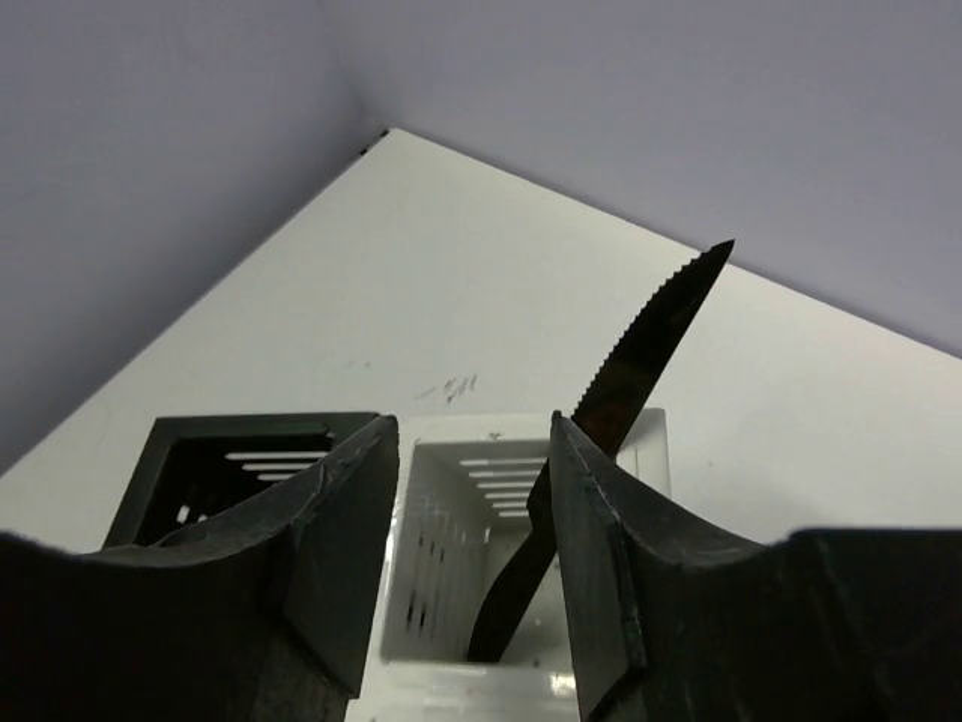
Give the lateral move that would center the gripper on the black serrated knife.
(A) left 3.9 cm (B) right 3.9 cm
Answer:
(B) right 3.9 cm
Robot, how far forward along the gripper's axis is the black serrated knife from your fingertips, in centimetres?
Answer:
1.6 cm.
